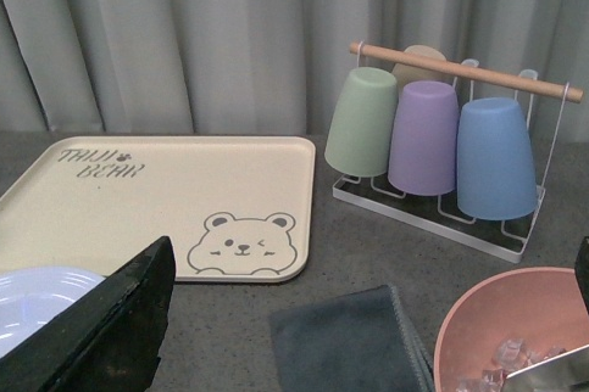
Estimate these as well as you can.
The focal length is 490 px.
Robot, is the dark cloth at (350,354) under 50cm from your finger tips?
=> Yes
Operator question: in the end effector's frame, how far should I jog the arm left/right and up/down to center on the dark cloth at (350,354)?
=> Right by 1.2cm, down by 29.1cm
